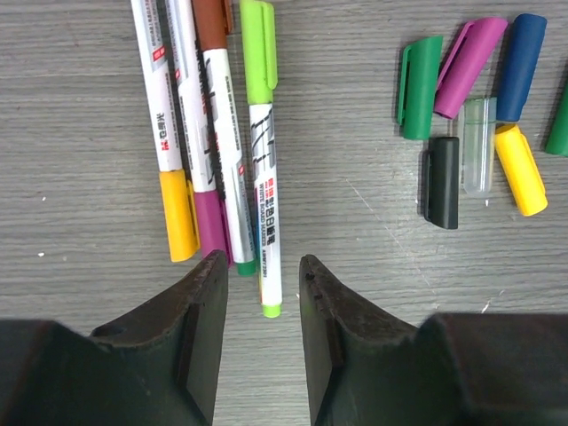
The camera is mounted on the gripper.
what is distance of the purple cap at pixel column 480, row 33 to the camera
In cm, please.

Maybe 15.3 centimetres.

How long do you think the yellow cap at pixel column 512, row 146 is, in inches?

Looks like 1.7 inches.

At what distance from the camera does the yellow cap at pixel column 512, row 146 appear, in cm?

Maybe 16.6 centimetres.

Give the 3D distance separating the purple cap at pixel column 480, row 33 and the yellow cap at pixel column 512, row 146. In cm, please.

Just about 5.0 centimetres.

